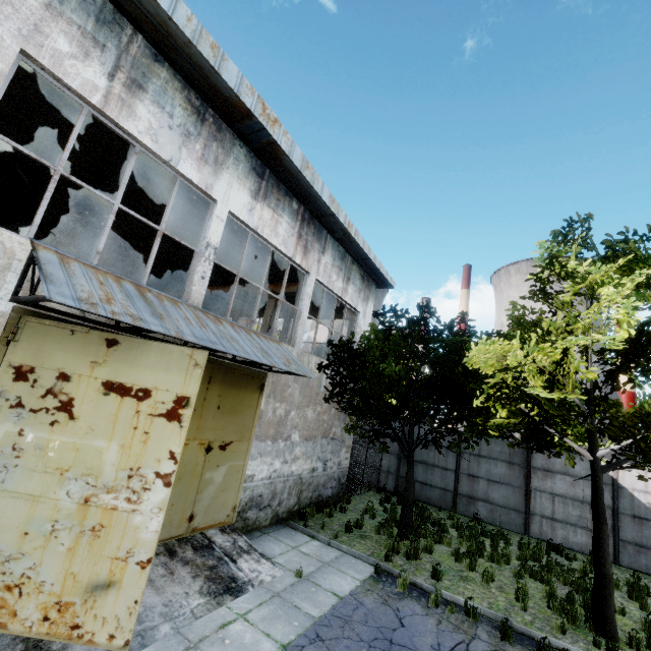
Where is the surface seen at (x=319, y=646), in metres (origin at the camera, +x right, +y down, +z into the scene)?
(-0.09, 5.28, 5.36)

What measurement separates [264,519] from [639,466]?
31.9 ft

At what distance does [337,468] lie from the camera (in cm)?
1319

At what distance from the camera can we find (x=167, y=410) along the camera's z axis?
15.4 feet

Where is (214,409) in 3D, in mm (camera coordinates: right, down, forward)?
(-2696, 2031, 7879)

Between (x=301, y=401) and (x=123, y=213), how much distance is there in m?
11.2

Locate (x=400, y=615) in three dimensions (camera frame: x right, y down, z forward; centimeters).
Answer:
(149, 580, 650)

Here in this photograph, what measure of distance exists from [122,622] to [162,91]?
8.87 metres

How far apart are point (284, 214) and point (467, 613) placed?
10.9 metres

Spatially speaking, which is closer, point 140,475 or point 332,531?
point 140,475

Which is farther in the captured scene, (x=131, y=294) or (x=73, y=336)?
(x=131, y=294)

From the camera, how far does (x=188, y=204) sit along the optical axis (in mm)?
12297

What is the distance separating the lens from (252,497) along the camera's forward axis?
9.14m

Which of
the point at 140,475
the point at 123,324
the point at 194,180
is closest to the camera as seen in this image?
the point at 140,475

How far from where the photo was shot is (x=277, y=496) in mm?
10039

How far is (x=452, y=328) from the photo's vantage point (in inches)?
419

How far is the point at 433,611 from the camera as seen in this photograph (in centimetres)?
696

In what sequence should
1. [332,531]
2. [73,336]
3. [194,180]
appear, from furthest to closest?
[332,531] → [194,180] → [73,336]

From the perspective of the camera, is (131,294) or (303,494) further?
(303,494)

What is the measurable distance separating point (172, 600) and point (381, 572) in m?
5.11

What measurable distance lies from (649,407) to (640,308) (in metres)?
2.32

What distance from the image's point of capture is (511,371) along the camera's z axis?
841 cm

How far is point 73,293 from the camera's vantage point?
4309 millimetres
